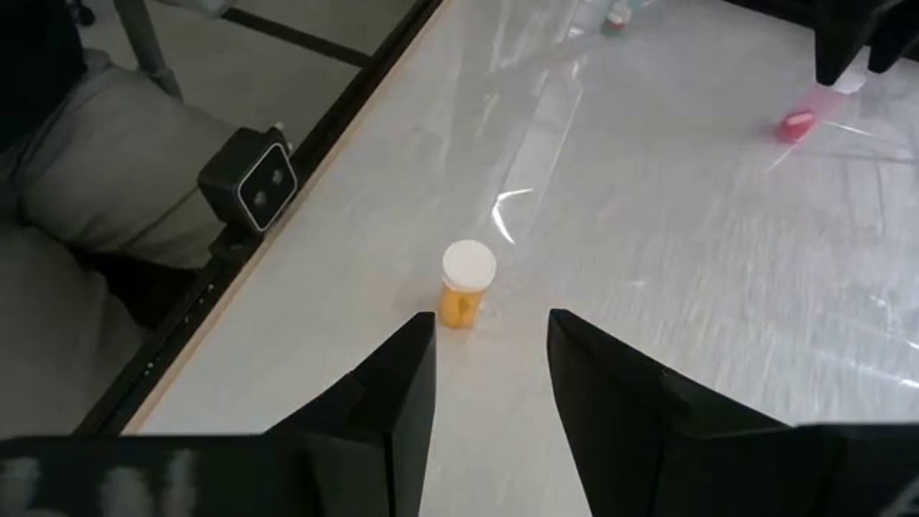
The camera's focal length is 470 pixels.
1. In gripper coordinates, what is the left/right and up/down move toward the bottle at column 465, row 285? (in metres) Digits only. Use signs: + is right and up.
(-0.007, -0.034)
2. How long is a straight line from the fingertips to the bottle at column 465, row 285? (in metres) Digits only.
0.109
